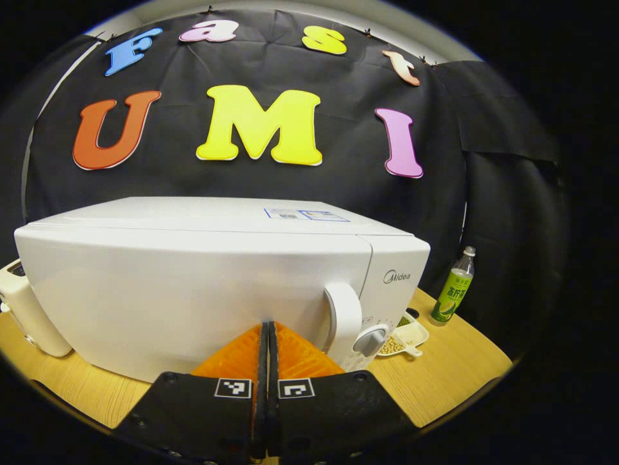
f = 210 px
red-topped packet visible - false
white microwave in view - true
